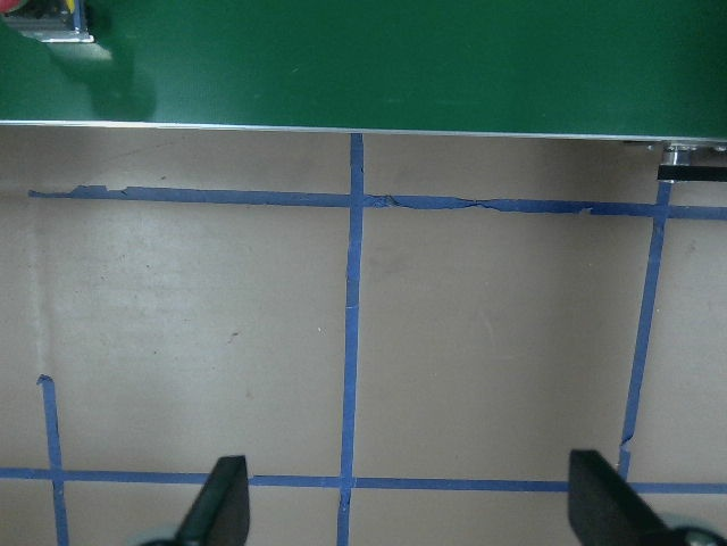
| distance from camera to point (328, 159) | 401 millimetres. |
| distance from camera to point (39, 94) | 320 millimetres. |
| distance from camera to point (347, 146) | 399 millimetres. |
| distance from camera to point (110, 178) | 402 millimetres. |
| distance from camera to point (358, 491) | 459 millimetres. |
